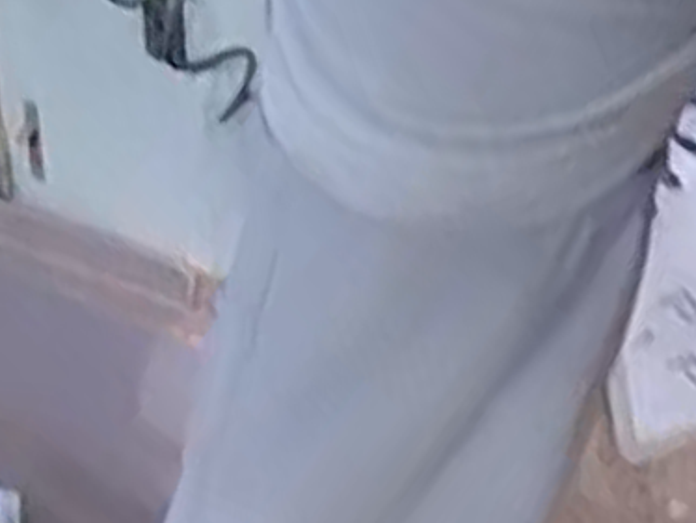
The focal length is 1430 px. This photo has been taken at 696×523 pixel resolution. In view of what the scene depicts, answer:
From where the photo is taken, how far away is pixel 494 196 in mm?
281

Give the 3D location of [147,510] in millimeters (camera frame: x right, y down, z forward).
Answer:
(-216, 269, 1537)

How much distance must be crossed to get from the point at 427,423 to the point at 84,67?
125.7 centimetres

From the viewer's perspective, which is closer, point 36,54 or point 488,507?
point 488,507

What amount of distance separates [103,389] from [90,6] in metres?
0.411

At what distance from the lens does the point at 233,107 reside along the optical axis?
3.961 feet

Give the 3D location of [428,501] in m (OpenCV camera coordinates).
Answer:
(0.018, 0.053, 0.323)

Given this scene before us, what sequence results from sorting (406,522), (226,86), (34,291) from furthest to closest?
(34,291) > (226,86) > (406,522)

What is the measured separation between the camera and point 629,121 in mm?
285

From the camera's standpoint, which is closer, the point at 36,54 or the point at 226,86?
the point at 226,86

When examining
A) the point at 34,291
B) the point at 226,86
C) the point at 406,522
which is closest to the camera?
the point at 406,522

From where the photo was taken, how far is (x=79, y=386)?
149.3 cm

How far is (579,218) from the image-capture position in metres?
0.295

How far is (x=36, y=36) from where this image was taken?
1.518 metres

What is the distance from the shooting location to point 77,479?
4.905 ft

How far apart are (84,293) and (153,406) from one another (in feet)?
0.628

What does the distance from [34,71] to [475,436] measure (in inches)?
50.67

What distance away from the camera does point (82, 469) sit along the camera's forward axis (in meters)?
1.498

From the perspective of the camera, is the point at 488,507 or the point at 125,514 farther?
the point at 125,514

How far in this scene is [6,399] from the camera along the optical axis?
146.4 centimetres

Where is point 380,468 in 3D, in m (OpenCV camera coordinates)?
(0.007, 0.045, 0.317)

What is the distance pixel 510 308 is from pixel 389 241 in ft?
0.097

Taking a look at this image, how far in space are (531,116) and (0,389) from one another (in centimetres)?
126.5
